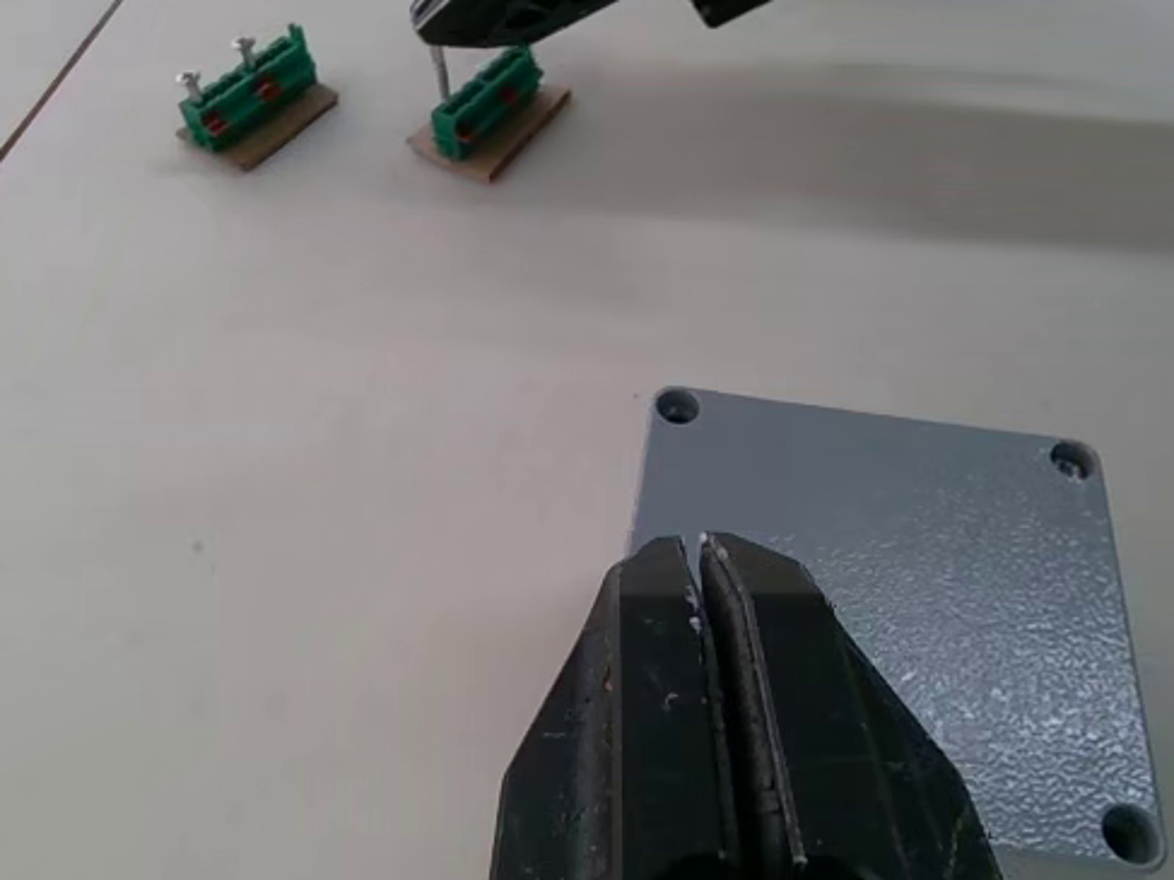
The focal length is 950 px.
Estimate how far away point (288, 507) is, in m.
0.218
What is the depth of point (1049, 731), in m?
0.128
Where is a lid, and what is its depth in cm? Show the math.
Location: (917, 553)
Edge pixels: (761, 399), (1157, 783)
Size in pixels = sqrt((1157 - 761)**2 + (783 - 399)**2) = 552 px
Actual size ~ 7.9 cm
Depth = focal length * actual size / size in pixels = 950 * 7.9 / 552 = 13.6 cm
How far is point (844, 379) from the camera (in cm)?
24.0
